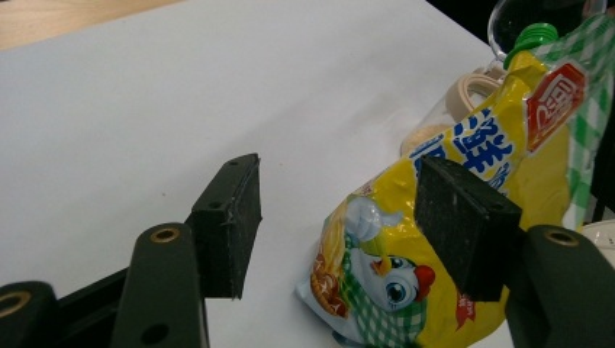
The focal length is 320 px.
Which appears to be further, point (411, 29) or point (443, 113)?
point (411, 29)

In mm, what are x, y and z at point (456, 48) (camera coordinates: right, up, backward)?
(237, 201, -500)

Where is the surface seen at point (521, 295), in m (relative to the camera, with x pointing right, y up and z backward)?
(0.044, -0.025, -0.065)

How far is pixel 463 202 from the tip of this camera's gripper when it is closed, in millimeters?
44

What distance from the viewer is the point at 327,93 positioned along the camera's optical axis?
349 mm

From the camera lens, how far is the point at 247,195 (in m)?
0.091

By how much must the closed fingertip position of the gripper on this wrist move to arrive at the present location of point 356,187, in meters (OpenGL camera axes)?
(0.035, -0.010, -0.179)

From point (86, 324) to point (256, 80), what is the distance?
0.964 feet

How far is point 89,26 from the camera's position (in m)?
0.313

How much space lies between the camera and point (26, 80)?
0.247 m

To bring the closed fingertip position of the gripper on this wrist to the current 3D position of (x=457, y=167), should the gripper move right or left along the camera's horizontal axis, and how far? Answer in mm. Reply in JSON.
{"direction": "right", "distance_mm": 36}

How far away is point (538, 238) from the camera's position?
67mm

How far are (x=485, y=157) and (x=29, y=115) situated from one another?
305 mm

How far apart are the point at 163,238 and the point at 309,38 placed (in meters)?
0.372

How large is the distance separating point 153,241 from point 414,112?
1.189 feet

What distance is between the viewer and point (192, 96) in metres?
0.289

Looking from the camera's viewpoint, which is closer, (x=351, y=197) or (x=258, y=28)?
(x=351, y=197)

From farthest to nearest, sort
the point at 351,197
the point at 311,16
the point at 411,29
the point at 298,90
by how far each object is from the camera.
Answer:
the point at 411,29 → the point at 311,16 → the point at 298,90 → the point at 351,197

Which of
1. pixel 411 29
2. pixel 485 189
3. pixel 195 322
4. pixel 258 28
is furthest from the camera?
pixel 411 29

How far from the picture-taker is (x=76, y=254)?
19.3 cm

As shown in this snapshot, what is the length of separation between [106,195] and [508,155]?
0.801 feet

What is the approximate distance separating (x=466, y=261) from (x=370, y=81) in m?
0.339

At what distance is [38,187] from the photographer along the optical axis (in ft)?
0.680

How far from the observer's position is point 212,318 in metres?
0.197

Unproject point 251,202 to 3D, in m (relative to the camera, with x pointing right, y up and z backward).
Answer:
(-0.017, -0.008, -0.095)

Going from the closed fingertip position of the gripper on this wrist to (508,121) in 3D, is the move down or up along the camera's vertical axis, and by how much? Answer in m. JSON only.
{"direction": "up", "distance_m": 0.026}
